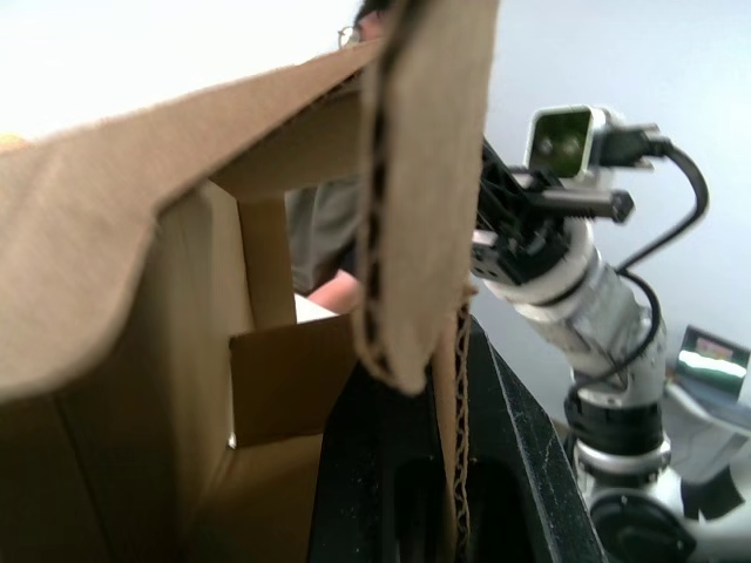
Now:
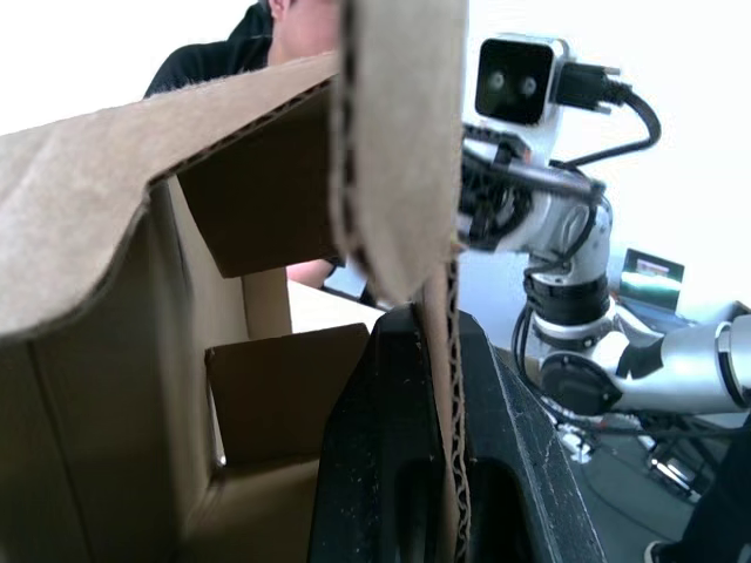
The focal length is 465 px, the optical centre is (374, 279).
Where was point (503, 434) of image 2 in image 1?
on the gripper
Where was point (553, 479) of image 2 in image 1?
on the gripper
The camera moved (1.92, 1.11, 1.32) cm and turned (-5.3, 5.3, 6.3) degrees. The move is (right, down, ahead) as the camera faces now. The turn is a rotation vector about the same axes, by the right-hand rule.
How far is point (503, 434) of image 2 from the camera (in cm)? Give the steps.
Same point in image 1: it moves with the camera, so can't triangulate
Depth by eye ≈ 6.1 cm
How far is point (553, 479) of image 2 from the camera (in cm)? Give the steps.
Same point in image 1: it moves with the camera, so can't triangulate
Depth by eye ≈ 6.0 cm
